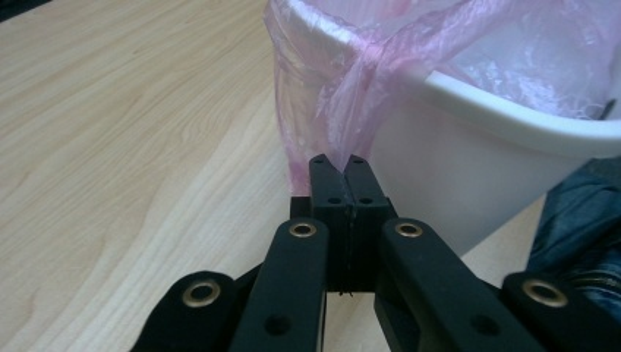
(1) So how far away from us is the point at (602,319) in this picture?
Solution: 0.052 meters
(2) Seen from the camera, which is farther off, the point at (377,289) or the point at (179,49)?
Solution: the point at (179,49)
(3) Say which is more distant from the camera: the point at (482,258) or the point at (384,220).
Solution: the point at (482,258)
